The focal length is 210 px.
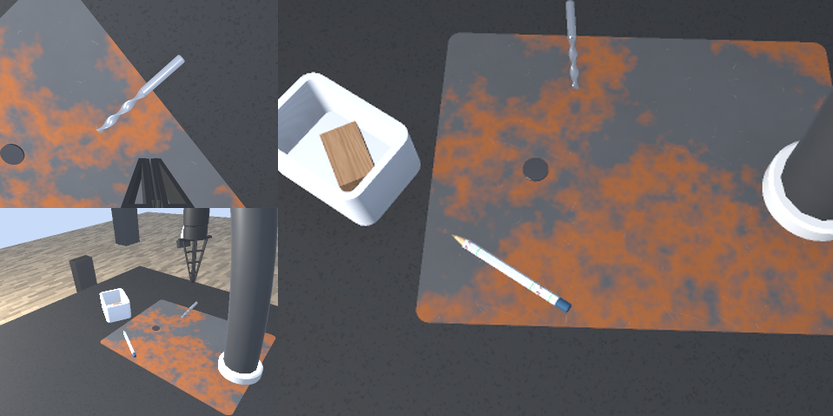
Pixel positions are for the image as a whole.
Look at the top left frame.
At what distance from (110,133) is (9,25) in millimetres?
127

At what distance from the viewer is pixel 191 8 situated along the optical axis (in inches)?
6.78

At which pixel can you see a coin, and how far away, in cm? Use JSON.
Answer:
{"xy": [12, 154], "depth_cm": 20.8}

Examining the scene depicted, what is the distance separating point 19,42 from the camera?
17.7 centimetres

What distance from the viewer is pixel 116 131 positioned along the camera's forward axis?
204 millimetres

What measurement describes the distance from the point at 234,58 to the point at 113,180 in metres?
0.17

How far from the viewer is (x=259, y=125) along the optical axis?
206 mm

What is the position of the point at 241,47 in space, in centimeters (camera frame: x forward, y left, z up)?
(18.3, -9.0, 5.0)

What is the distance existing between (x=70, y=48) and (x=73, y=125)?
2.84 inches

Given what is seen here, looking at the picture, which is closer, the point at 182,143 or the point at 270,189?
the point at 182,143

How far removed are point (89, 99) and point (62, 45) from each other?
0.05m

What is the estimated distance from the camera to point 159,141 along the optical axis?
209 millimetres

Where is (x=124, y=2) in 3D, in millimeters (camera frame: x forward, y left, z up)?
(170, 11, 83)

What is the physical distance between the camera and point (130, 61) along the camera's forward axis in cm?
18.4

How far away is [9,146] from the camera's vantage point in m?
0.20

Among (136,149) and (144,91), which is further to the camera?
(136,149)

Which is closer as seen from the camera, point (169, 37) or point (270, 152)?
point (169, 37)

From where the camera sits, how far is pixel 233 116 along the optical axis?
0.20m
